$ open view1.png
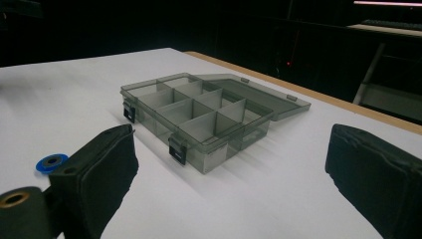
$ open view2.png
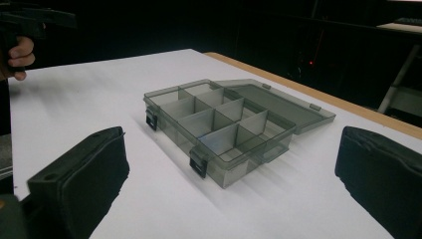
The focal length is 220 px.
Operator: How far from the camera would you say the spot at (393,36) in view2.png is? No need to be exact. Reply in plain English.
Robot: The depth of the spot at (393,36) in view2.png is 33 in.
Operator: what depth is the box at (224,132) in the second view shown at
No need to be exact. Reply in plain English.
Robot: The estimated depth of the box at (224,132) in the second view shown from the camera is 11 in.
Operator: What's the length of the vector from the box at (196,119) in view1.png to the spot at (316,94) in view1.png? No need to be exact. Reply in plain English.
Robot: In the real scene, the box at (196,119) in view1.png and the spot at (316,94) in view1.png are separated by 14 in, point to point.
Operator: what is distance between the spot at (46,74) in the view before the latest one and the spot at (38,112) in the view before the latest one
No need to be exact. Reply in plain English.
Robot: A string stretched from the spot at (46,74) in the view before the latest one to the spot at (38,112) in the view before the latest one would measure 7 in.
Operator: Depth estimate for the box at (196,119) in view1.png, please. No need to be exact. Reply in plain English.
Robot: The box at (196,119) in view1.png has a depth from the camera of 10 in.
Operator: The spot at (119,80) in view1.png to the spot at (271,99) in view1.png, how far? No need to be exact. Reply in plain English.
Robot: A string stretched from the spot at (119,80) in view1.png to the spot at (271,99) in view1.png would measure 13 in.
